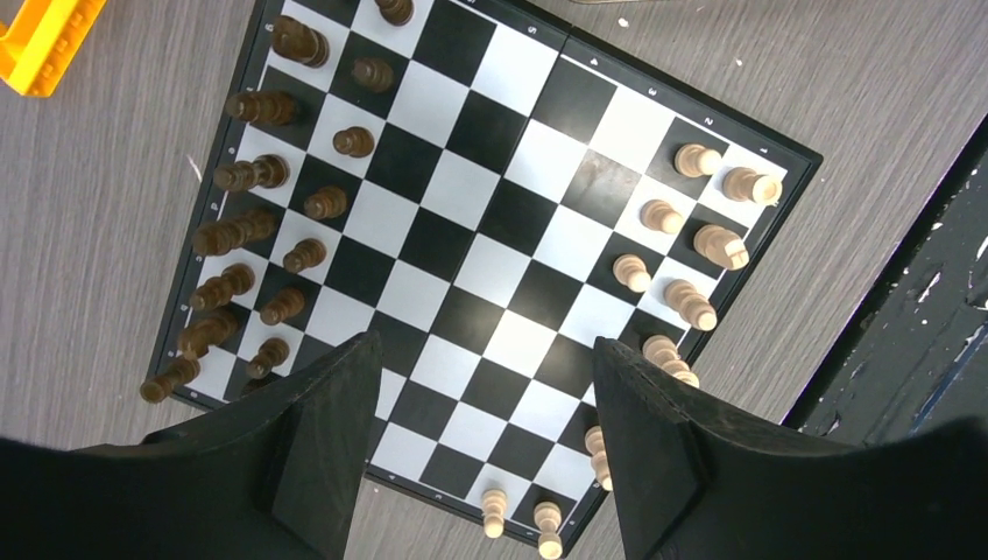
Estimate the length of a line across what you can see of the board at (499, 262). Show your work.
Actual size ≈ 28.2 cm
Endpoints: (215, 144), (702, 347)
Apparent size = √((702 − 215)² + (347 − 144)²) = 528 px
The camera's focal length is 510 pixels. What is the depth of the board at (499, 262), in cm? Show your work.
Distance = focal length × actual size ÷ apparent size = 510 × 28.2 ÷ 528 = 27.2 cm
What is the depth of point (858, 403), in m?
0.304
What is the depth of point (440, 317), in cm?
28.0
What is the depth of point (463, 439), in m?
0.302
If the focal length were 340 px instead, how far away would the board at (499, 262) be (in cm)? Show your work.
Distance = focal length × actual size ÷ apparent size = 340 × 28.2 ÷ 528 = 18.2 cm
